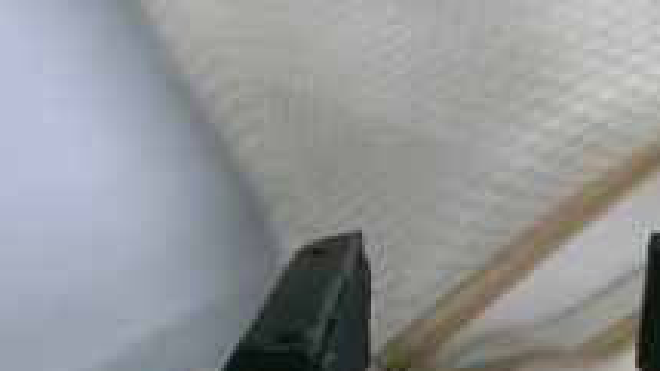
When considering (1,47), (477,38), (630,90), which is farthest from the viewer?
(1,47)

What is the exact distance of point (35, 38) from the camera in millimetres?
192

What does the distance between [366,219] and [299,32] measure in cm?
5.6

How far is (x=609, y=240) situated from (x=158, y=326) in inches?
4.55

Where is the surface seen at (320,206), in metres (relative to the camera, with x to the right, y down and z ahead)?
(-0.001, 0.005, 0.147)

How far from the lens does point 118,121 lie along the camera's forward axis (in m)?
0.18

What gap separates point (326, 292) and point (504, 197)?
0.04 meters

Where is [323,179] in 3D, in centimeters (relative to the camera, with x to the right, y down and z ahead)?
(-0.1, -0.1, 14.9)

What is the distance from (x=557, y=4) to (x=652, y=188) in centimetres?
7.6

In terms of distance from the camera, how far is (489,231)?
10.6cm

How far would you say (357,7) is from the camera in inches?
6.15

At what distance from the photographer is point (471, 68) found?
14.0cm

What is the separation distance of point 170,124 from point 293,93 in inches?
1.47

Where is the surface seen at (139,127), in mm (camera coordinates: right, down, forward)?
(-46, -14, 180)

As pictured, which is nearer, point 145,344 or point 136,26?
point 145,344

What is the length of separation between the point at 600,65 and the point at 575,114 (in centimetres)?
2.3

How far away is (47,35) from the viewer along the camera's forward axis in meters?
0.19

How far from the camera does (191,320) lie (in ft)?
0.50

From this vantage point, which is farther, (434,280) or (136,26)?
(136,26)

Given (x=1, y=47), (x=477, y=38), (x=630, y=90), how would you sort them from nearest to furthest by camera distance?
1. (x=630, y=90)
2. (x=477, y=38)
3. (x=1, y=47)

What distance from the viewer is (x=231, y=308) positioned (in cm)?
15.6

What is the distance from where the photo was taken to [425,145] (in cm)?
13.0

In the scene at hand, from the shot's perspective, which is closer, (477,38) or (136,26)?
(477,38)
